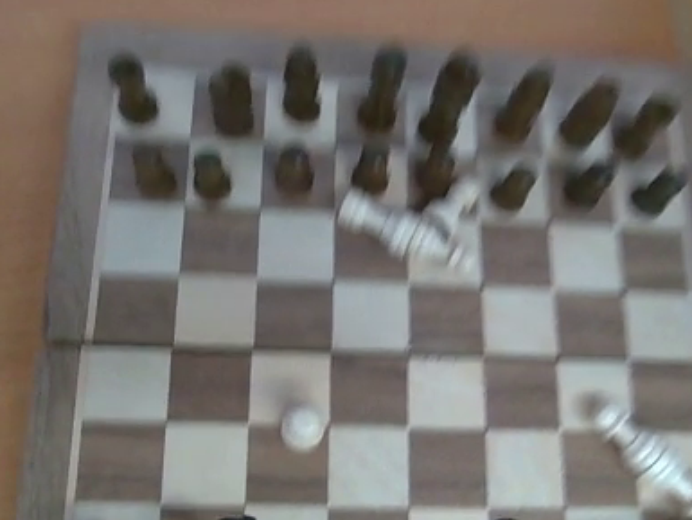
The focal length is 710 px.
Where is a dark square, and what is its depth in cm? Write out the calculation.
Pixel: (119, 457)
Endpoints: (78, 461), (163, 463)
Span in pixels = sqrt((163 - 78)^2 + (463 - 461)^2) = 85 px
Physical span: about 3.1 cm
Depth = focal length * physical span / span in pixels = 710 * 3.1 / 85 = 25.9 cm
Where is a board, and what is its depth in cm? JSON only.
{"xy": [198, 315], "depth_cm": 27.5}
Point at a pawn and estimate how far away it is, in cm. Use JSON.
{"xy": [211, 179], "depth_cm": 27.2}
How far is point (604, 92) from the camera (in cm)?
27.6
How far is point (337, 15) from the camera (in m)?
0.345
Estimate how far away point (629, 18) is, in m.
0.363
